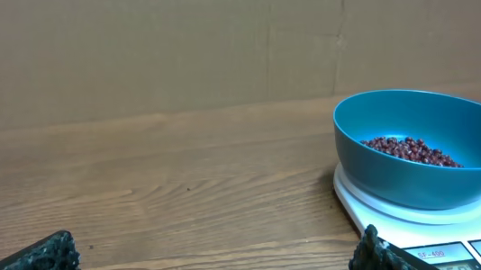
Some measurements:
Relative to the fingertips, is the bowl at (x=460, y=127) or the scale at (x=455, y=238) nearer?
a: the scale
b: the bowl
a
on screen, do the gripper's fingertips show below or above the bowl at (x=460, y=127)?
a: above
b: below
b
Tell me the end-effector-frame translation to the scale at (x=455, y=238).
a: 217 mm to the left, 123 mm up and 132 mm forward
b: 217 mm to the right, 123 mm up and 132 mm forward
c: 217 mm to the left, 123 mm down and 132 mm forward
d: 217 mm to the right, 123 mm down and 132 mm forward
d
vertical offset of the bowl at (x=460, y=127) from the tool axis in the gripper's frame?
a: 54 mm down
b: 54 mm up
a
